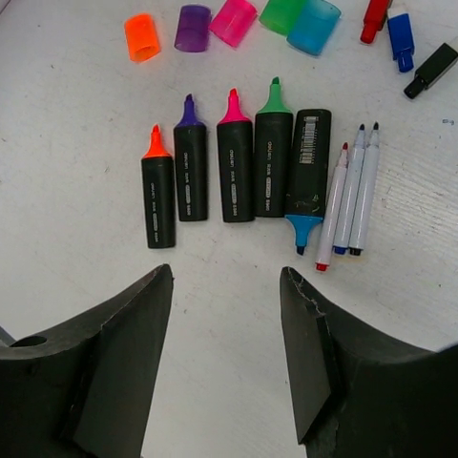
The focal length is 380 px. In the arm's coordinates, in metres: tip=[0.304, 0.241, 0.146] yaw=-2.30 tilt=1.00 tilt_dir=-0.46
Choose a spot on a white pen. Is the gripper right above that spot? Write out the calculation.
White pen: at (326, 243)
Going straight down, the gripper lands at: (302, 267)
Offset right in the picture ≈ 0.019 m
Offset up in the picture ≈ 0.017 m
Picture right, in the arm's axes = (cos(yaw), sin(yaw)) = (cos(-2.30), sin(-2.30)) = (-0.666, -0.746)
Picture up, in the arm's axes = (-sin(yaw), cos(yaw)) = (0.746, -0.666)
Move = offset right * picture right + offset up * picture up = 0.019 * (-0.666, -0.746) + 0.017 * (0.746, -0.666) = (0.000, -0.025) m
Target = tip + move = (0.304, 0.241) + (0.000, -0.025) = (0.304, 0.216) m
Distance to move = sqrt(0.000^2 + (-0.025)^2) = 0.025 m
Lined up (within 0.02 m)? 0.025 >= 0.02, so no
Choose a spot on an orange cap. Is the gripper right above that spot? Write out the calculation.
Orange cap: at (141, 35)
Going straight down, the gripper lands at: (302, 267)
Offset right in the picture ≈ -0.127 m
Offset up in the picture ≈ 0.188 m
Picture right, in the arm's axes = (cos(yaw), sin(yaw)) = (cos(-2.30), sin(-2.30)) = (-0.666, -0.746)
Picture up, in the arm's axes = (-sin(yaw), cos(yaw)) = (0.746, -0.666)
Move = offset right * picture right + offset up * picture up = -0.127 * (-0.666, -0.746) + 0.188 * (0.746, -0.666) = (0.225, -0.030) m
Target = tip + move = (0.304, 0.241) + (0.225, -0.030) = (0.529, 0.211) m
Distance to move = sqrt(0.225^2 + (-0.030)^2) = 0.227 m
Lined up (within 0.02 m)? 0.227 >= 0.02, so no
